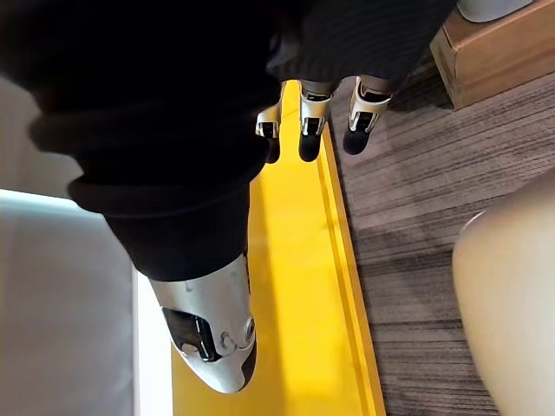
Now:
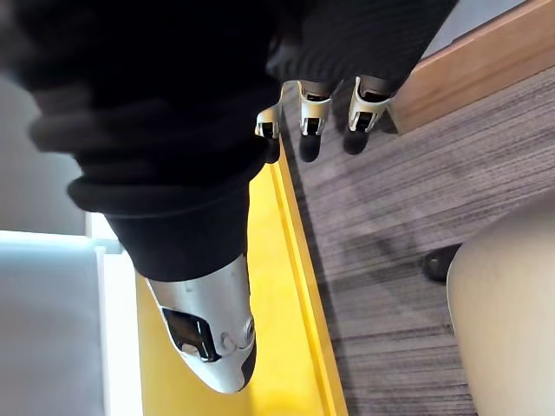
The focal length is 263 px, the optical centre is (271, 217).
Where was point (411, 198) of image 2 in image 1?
[464, 180]
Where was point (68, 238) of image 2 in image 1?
hidden
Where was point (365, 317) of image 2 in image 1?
[401, 304]
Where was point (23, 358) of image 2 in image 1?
[60, 317]
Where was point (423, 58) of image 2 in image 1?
[499, 18]
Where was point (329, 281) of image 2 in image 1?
[365, 264]
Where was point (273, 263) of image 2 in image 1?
[311, 239]
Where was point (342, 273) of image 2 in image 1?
[379, 257]
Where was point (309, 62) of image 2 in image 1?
on the gripper
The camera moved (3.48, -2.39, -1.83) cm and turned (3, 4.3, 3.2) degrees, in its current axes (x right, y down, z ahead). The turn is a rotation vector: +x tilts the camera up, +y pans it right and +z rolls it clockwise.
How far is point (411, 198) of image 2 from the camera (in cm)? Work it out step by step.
Same point in image 1: (464, 180)
Lens distortion: small
Without the rotation = (464, 180) rotated by (-3, -4.3, -3.2) degrees = (432, 186)
Shift in x = 432 - 411 = 21 px
Pixels from centre = 432 - 271 = 161 px
Depth = (focal length * move right - pixels from centre * move ahead) / shift = (263 * 3.48 - 161 * (-1.83)) / 21 = (915.24 - (-294.63)) / 21 = 1209.87 / 21 = 57.6 cm
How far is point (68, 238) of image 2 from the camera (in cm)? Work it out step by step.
Same point in image 1: hidden, so can't triangulate
Estimated depth ~ 86.9 cm
